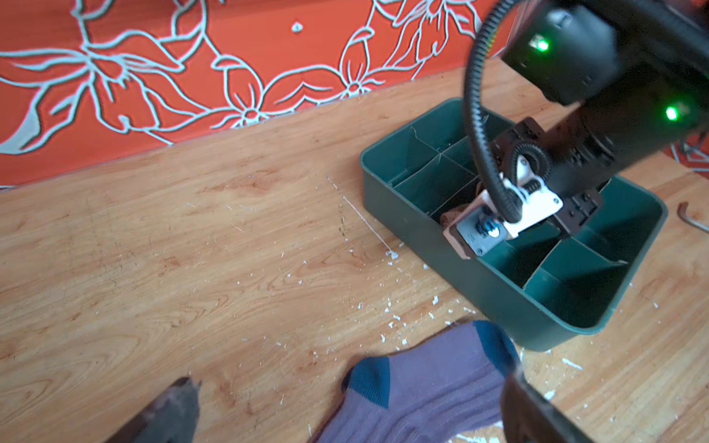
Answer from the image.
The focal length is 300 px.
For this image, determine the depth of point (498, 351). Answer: 32.7 cm
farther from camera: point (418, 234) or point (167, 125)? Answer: point (167, 125)
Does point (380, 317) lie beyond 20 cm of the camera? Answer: yes
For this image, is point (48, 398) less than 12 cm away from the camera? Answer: no
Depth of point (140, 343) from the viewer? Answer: 33.4 cm
